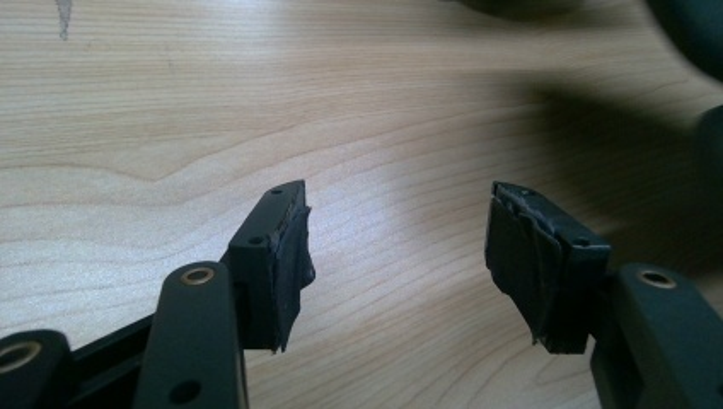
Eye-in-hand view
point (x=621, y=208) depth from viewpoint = 8 inches
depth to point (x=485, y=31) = 9 inches
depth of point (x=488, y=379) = 6 inches
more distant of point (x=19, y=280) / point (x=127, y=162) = point (x=127, y=162)
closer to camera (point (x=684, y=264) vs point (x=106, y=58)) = point (x=106, y=58)
